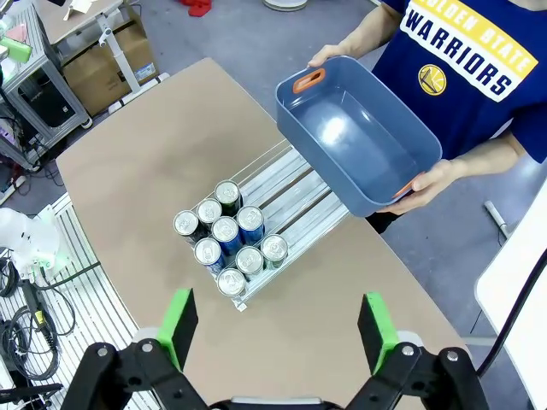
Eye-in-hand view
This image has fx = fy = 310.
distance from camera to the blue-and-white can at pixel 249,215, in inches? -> around 23.2 in
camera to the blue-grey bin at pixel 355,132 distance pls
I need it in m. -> around 0.582 m
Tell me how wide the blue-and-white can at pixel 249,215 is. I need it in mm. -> around 46 mm
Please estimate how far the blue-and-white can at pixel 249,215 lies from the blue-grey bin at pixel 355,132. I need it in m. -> around 0.266 m
